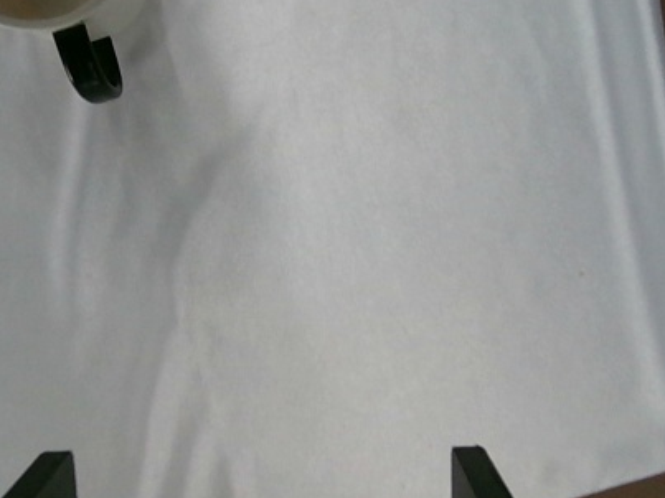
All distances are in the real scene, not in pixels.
A straight line from the spot at pixel (339, 216) to the spot at pixel (159, 147) would be 0.116 m long.
A straight line from the spot at pixel (358, 231) to the spot at pixel (75, 147) would be 0.178 m long.
The spot at pixel (375, 421) sits 0.420 m from the camera.
Along the camera's viewing axis, the spot at pixel (159, 147) is 0.376 m out.
The distance from the camera to the spot at pixel (358, 231) is 0.398 m.
Straight-line distance, the spot at pixel (375, 421) to the spot at pixel (608, 178): 0.215 m.
Relative to the camera, the spot at pixel (339, 216) sits at a depth of 0.395 m.
